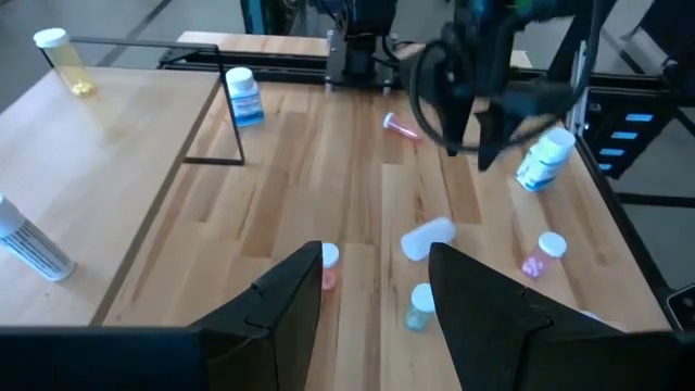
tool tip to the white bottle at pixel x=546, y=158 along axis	34.9 cm.
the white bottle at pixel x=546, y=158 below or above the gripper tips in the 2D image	Above.
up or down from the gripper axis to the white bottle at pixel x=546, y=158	Down.
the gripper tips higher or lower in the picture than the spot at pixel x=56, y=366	Higher.
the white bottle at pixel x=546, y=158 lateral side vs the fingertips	Right.
